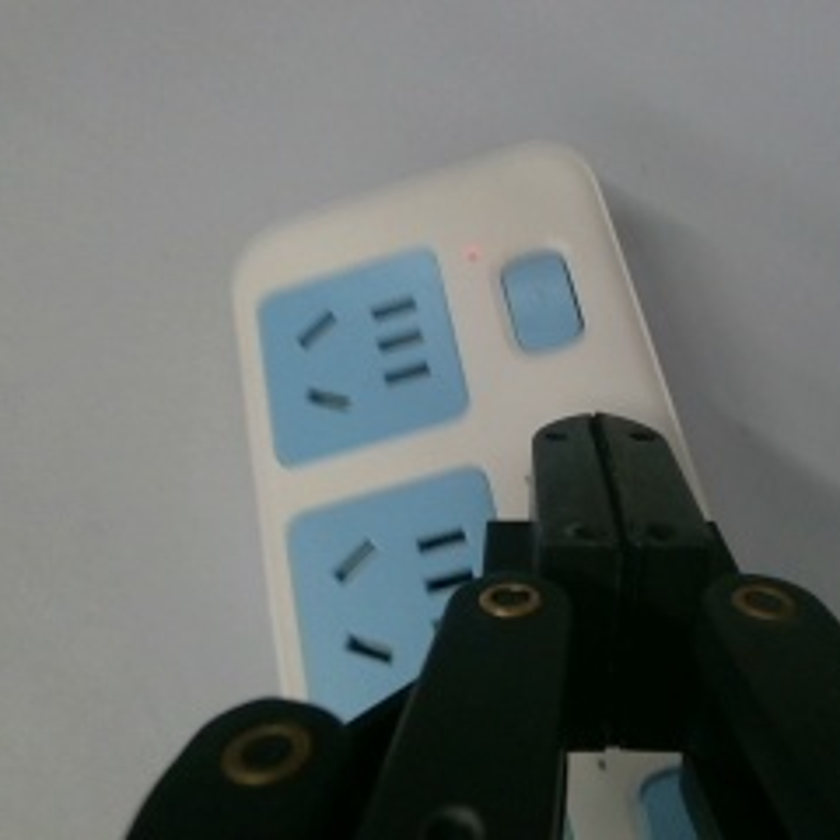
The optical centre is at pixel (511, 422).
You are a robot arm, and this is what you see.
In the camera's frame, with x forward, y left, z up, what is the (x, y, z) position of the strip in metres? (0.123, 0.012, -0.002)
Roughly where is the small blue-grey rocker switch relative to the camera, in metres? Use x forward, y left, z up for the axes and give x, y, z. (0.127, -0.006, 0.020)
